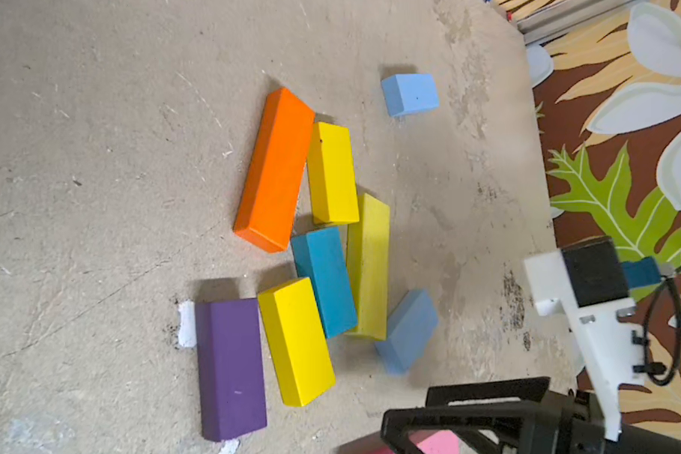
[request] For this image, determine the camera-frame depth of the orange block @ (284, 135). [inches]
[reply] Around 11.6 inches
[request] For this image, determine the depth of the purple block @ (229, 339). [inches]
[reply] Around 9.6 inches
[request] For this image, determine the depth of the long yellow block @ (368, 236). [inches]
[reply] Around 13.3 inches
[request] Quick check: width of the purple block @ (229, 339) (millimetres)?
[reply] Around 31 millimetres
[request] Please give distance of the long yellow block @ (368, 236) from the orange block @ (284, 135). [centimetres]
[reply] Around 8.9 centimetres
